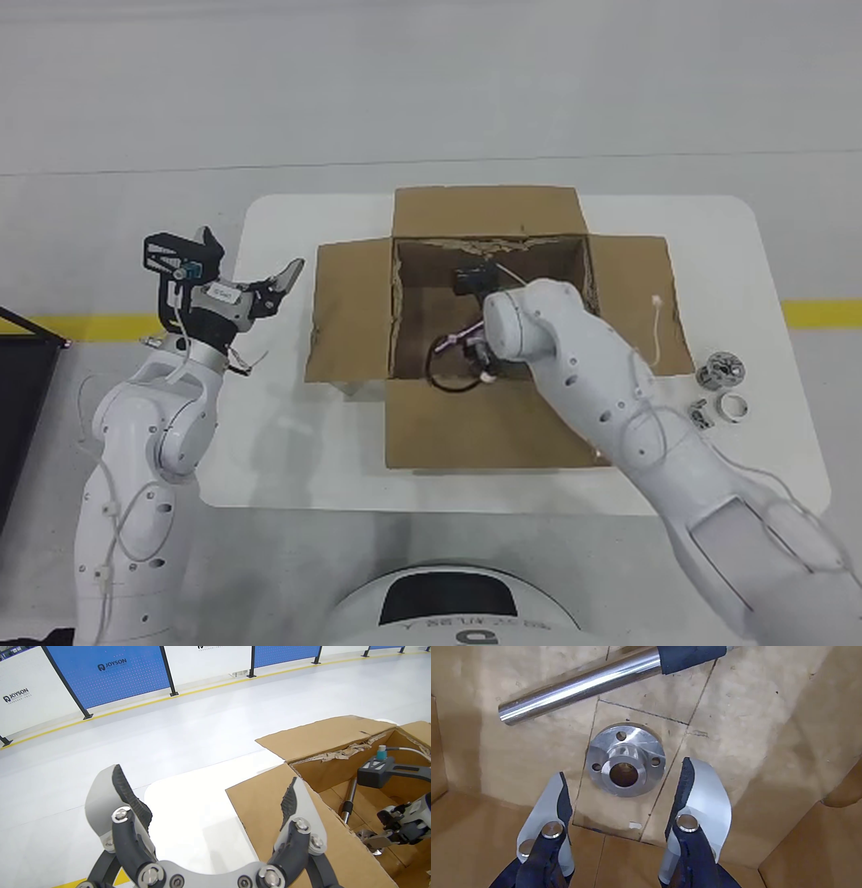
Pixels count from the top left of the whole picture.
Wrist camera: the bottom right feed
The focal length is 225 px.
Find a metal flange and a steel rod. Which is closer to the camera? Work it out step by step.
Metal flange: pixel (625, 761), depth: about 14.8 cm
Steel rod: pixel (600, 677), depth: about 12.1 cm
Depths: 12.1 < 14.8
Answer: steel rod
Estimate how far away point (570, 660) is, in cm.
13.0
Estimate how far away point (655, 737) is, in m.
0.145
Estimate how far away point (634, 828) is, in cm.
18.9
